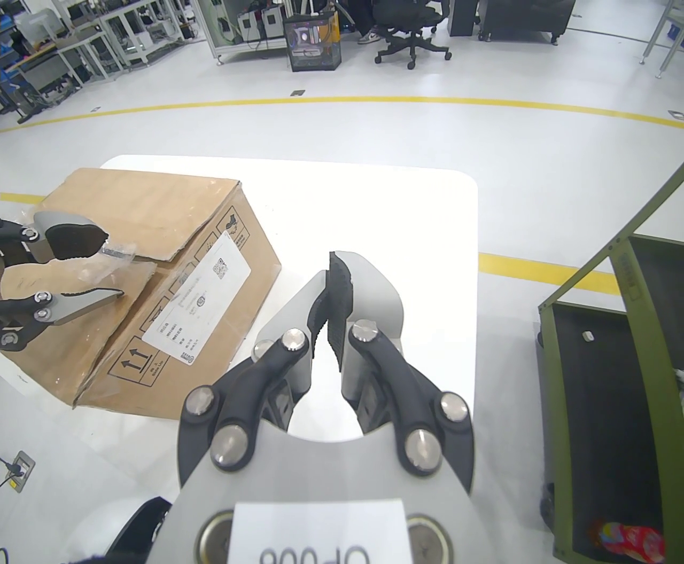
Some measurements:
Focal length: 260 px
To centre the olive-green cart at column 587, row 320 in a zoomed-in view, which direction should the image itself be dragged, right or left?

left

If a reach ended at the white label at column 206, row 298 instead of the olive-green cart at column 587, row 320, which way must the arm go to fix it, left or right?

right

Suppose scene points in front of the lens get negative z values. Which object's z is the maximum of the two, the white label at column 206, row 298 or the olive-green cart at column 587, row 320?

the white label

